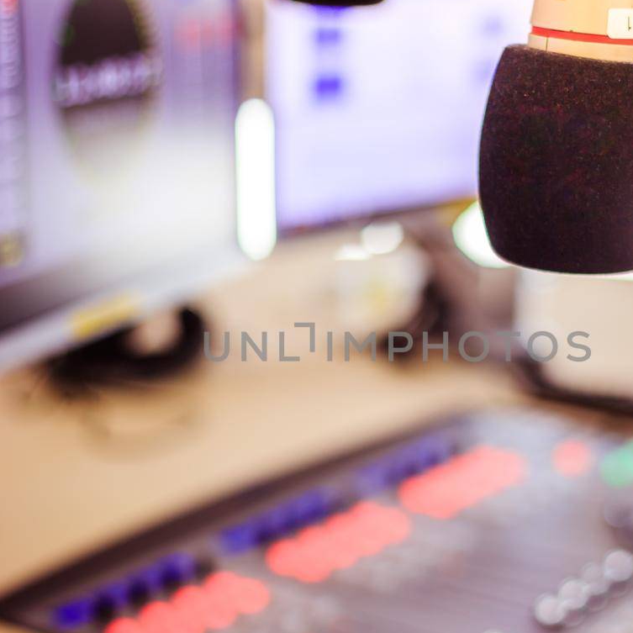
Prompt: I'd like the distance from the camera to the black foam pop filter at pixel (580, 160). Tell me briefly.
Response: Around 0.87 m.

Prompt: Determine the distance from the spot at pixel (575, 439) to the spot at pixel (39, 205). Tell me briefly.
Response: 0.41 m or so.

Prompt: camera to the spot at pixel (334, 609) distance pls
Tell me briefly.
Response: Somewhere near 1.21 m.

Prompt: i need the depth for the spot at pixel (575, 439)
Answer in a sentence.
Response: Its depth is about 1.46 m.

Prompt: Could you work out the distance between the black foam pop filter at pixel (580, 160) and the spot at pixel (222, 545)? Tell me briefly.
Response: Best guess: 0.48 m.

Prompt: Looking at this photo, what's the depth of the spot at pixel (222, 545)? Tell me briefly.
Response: Approximately 1.28 m.

